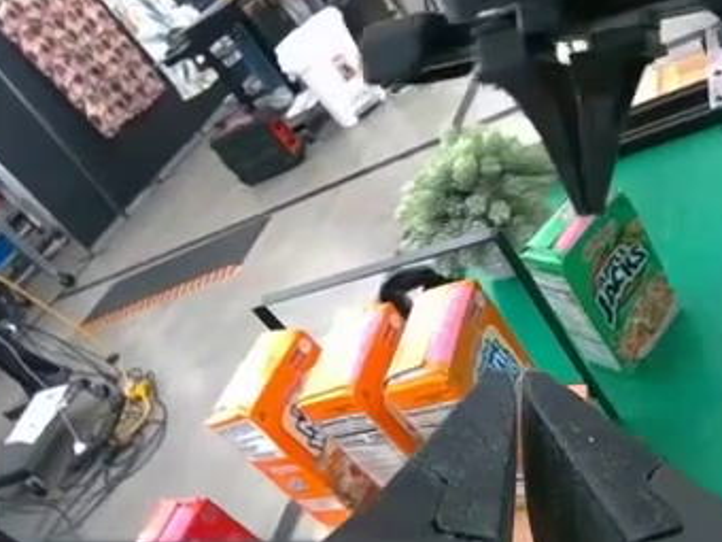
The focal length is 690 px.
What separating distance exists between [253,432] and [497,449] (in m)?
0.366

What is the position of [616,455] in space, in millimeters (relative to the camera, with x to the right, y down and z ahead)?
(28, 20, 72)

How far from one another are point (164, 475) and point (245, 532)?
90.40 inches

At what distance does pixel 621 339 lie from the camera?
455 mm

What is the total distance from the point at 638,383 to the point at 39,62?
5.672 metres

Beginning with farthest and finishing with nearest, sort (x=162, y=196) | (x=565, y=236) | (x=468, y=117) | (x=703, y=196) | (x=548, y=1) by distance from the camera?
(x=162, y=196), (x=468, y=117), (x=703, y=196), (x=565, y=236), (x=548, y=1)

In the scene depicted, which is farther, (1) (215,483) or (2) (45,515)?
(2) (45,515)

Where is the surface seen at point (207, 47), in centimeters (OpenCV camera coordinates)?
(-87.7, -129.8, 417.2)

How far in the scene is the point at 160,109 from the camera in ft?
19.561

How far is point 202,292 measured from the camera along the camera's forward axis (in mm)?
3644

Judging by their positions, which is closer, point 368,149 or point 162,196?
point 368,149

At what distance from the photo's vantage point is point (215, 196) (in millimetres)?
4831

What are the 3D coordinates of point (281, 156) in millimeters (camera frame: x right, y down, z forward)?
(-461, -689, 4254)

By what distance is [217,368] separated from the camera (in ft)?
9.509

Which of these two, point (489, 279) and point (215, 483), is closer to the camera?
point (489, 279)

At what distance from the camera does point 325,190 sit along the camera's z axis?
3.693 meters

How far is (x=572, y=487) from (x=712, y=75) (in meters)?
0.706

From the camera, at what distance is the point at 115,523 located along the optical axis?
247.9 cm

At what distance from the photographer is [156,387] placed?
10.269 feet

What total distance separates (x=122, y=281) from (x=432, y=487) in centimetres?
479.4

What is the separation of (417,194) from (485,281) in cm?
12.1

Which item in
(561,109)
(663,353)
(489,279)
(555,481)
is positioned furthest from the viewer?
(489,279)

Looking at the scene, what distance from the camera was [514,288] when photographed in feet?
2.072
